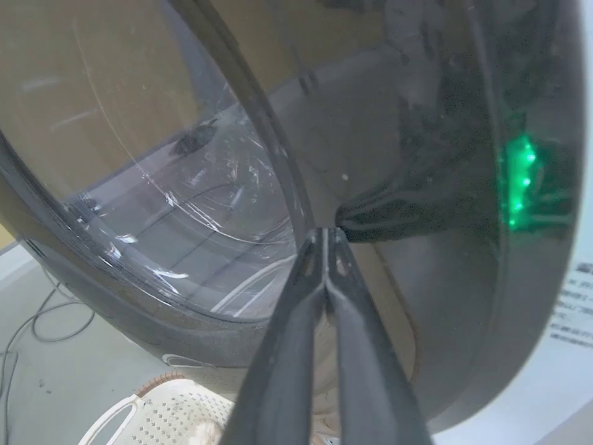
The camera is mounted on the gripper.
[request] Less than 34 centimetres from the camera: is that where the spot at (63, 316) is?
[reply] No
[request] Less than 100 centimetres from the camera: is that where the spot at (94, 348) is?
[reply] Yes
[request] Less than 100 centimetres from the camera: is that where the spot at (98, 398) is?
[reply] Yes
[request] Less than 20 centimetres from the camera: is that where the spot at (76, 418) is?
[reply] No
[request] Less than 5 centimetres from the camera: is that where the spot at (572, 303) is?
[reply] No
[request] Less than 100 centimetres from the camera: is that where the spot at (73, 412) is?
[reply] Yes
